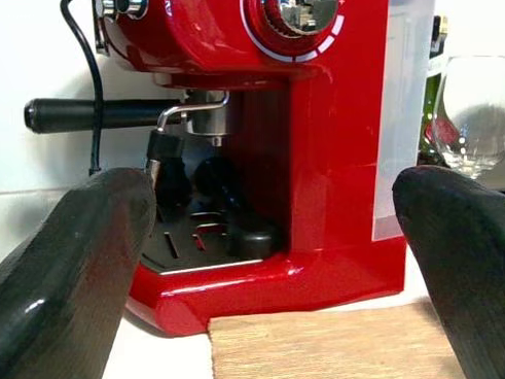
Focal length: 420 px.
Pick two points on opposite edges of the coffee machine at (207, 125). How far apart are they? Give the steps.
Actual size ≈ 29.9 cm
Endpoints: (30, 103), (416, 151)
Size in the image = √((416 - 30)² + (151 - 103)²) = 389 px
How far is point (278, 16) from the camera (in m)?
0.248
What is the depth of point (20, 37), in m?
0.421
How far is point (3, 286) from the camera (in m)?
0.057
